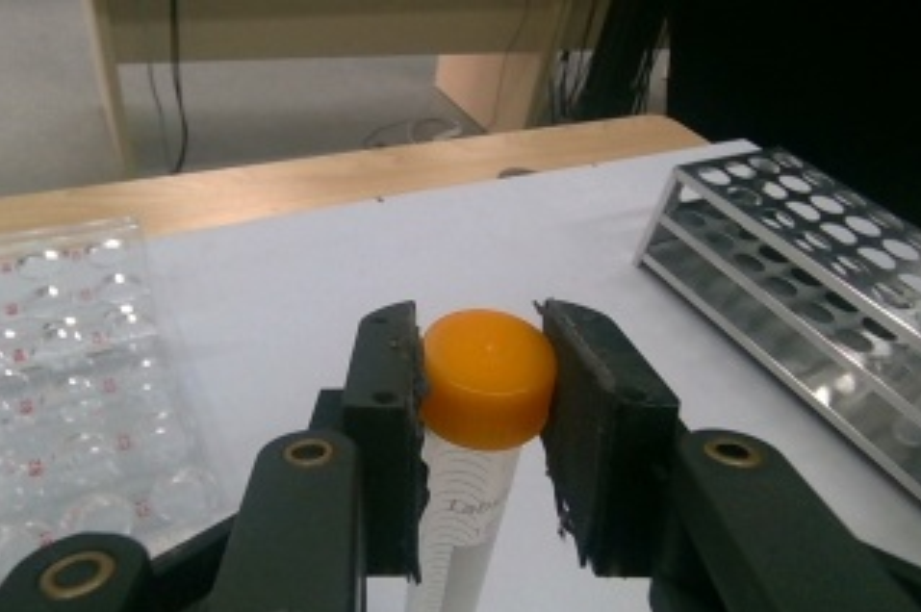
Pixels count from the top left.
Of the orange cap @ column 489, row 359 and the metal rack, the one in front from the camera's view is the orange cap.
